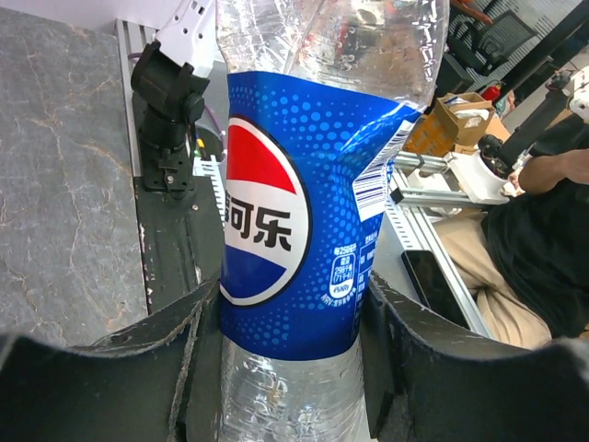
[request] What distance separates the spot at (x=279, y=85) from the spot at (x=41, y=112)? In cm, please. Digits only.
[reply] 54
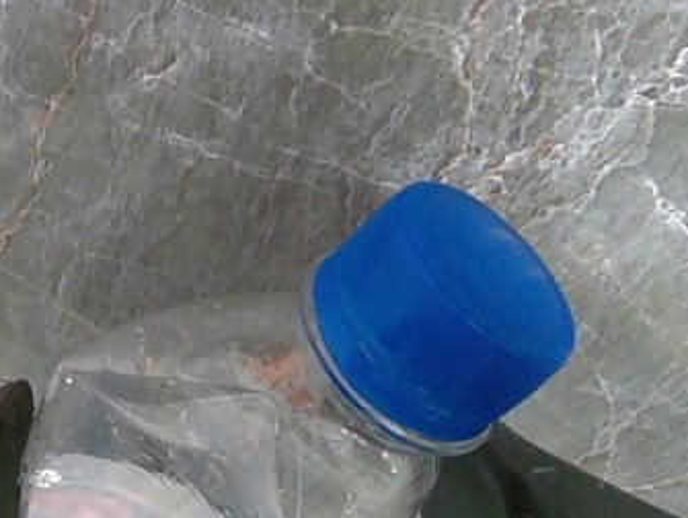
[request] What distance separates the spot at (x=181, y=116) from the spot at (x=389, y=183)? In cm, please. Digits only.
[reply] 4
